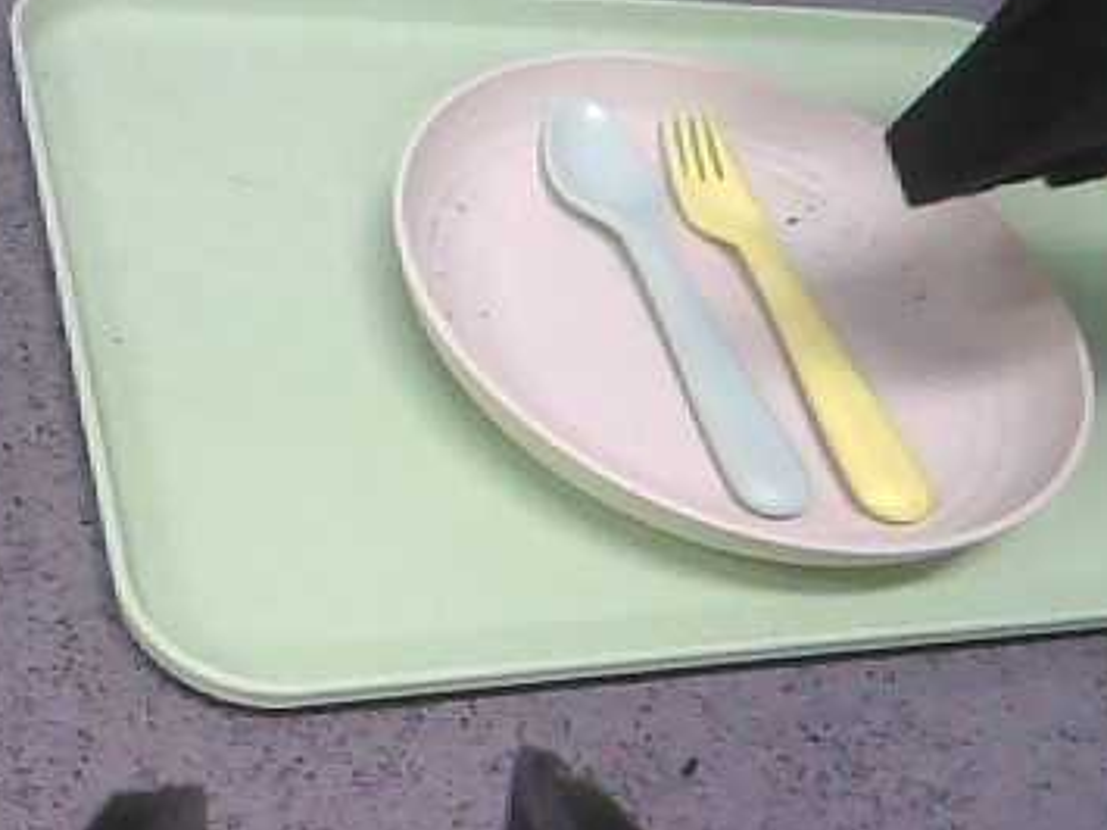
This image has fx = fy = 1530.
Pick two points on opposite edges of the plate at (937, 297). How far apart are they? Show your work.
Physical size ~ 19.5 cm
Opposite edges: (408, 147), (1067, 476)
Size in pixels = sqrt((1067 - 408)**2 + (476 - 147)**2) = 737 px
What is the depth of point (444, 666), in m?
0.35
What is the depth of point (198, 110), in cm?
46.1
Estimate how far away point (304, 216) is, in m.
0.44
